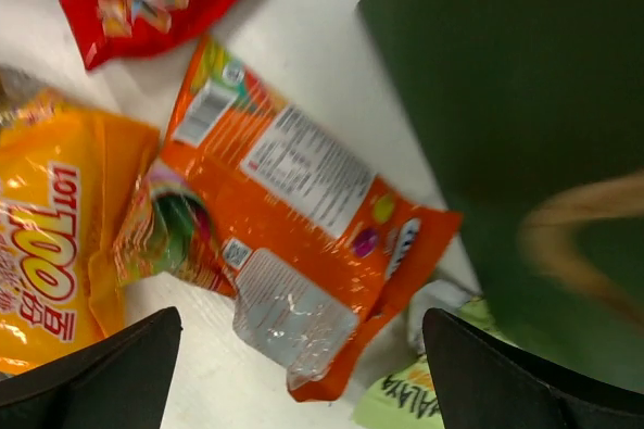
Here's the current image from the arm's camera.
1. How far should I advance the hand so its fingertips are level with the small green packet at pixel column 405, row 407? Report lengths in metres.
0.015
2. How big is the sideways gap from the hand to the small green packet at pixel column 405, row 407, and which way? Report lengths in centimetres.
right by 6.0
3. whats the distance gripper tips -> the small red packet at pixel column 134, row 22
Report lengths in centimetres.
15.8
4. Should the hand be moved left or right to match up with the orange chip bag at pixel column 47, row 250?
left
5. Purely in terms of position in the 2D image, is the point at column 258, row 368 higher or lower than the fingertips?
Lower.
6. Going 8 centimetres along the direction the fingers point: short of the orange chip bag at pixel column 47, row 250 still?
No.
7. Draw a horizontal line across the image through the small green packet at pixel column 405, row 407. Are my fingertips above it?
Yes.
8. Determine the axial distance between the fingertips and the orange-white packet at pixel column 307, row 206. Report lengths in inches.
3.0
